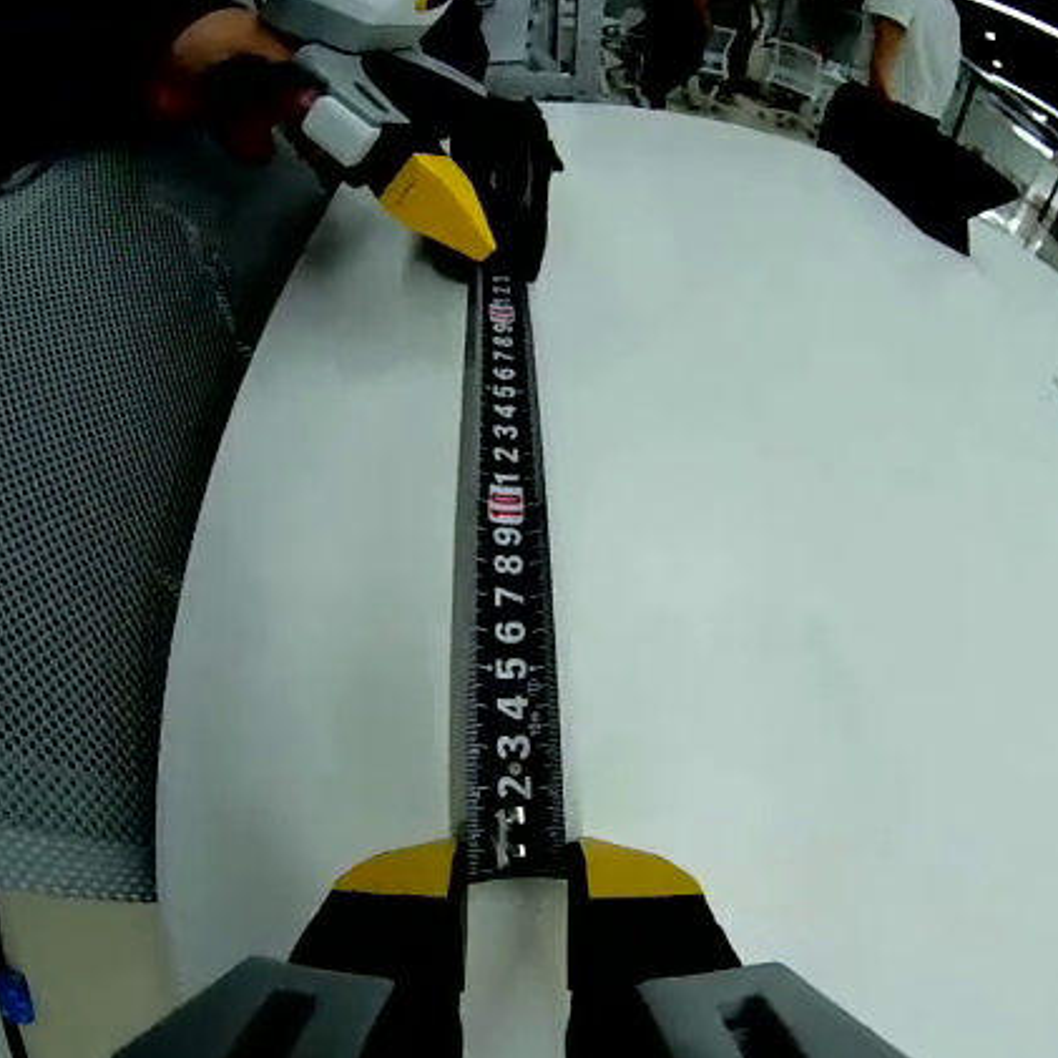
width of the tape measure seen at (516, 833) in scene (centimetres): 2.3
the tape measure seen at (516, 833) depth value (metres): 0.108
